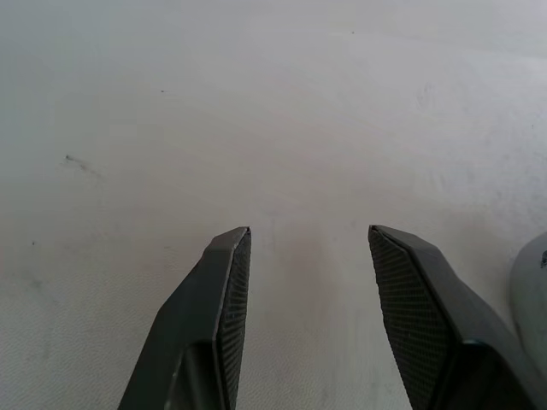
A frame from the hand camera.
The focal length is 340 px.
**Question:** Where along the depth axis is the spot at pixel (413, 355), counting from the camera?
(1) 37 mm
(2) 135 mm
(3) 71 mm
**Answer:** 3

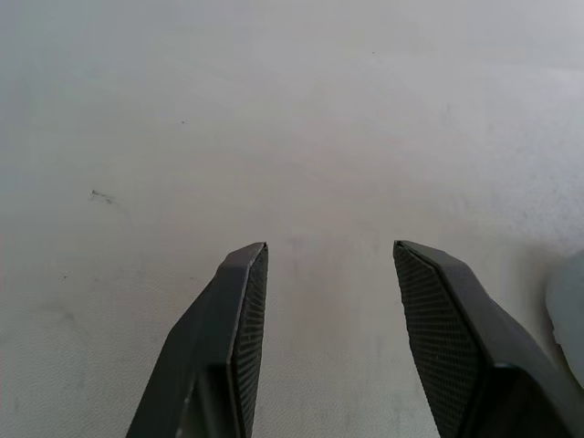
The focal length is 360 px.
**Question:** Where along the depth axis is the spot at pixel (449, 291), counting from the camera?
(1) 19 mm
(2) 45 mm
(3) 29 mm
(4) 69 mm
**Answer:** 4

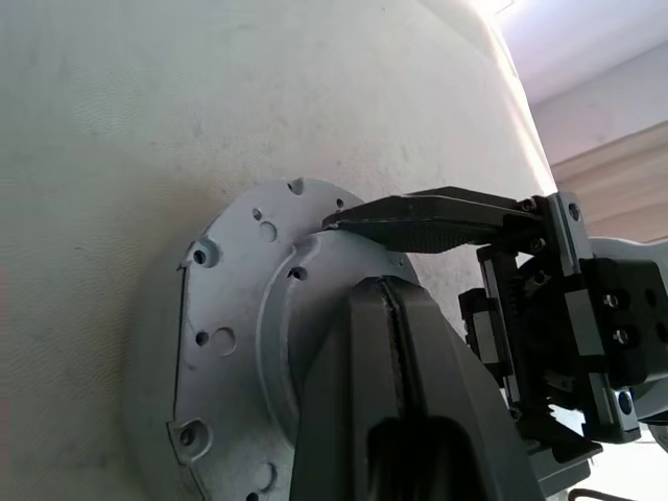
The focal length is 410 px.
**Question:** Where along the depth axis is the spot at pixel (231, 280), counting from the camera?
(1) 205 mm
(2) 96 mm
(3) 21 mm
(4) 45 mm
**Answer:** 2

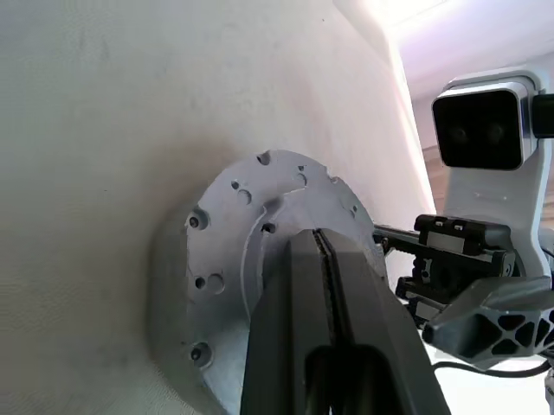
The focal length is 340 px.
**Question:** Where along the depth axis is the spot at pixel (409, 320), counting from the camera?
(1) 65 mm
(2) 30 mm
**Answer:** 1

